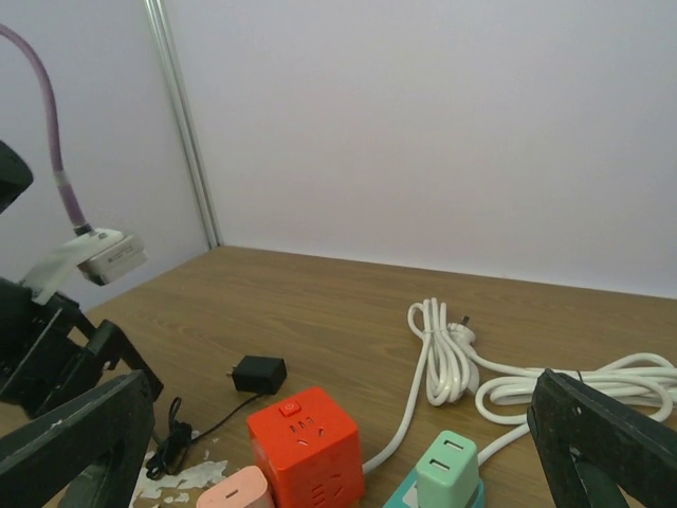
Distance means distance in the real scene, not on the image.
Q: Report the point-to-point distance between point x=582, y=28 and point x=416, y=423.
A: 47.9 centimetres
Q: Is point x=582, y=28 less than 30 centimetres away from where the picture was taken? Return a boolean.
A: False
Q: How far is point x=130, y=159 from point x=551, y=92?
A: 74.0 centimetres
Q: If I drew a straight line from point x=357, y=349 to point x=437, y=118, how long would it be?
A: 35.5 centimetres
Q: Along the viewing direction, how far away is point x=442, y=449?
A: 26.2 centimetres
Q: Who's farther from the camera here, point x=437, y=118 or point x=551, y=92?
A: Point x=437, y=118
